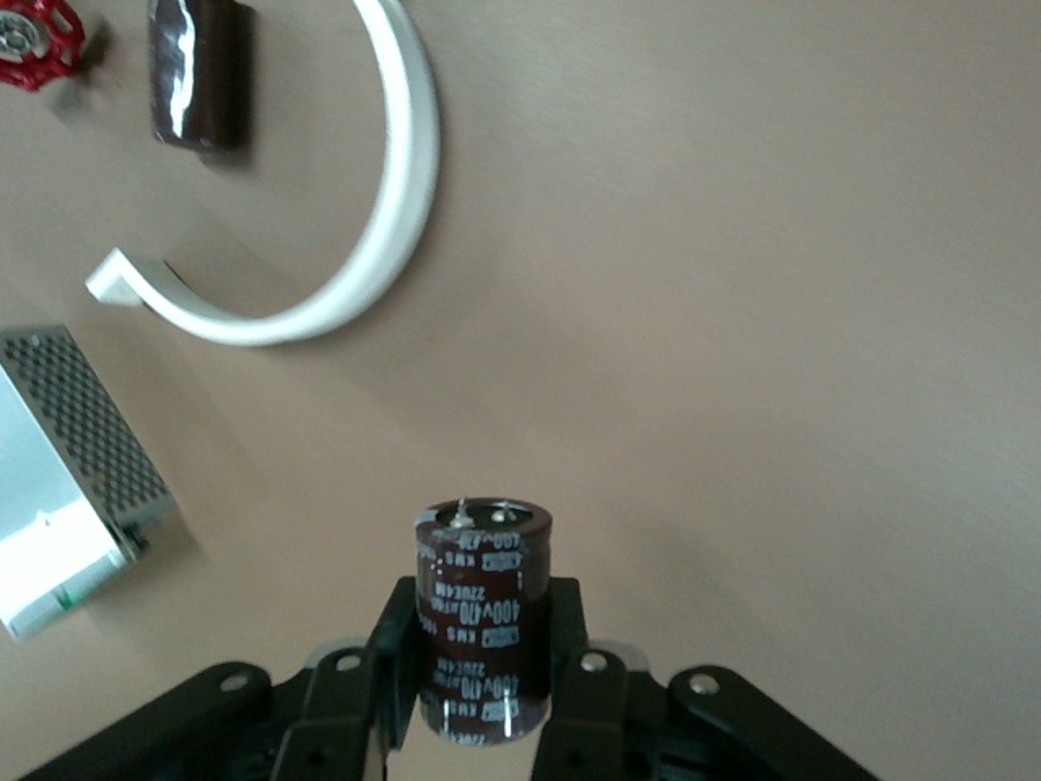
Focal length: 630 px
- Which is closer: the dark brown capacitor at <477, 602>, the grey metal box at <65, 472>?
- It's the dark brown capacitor.
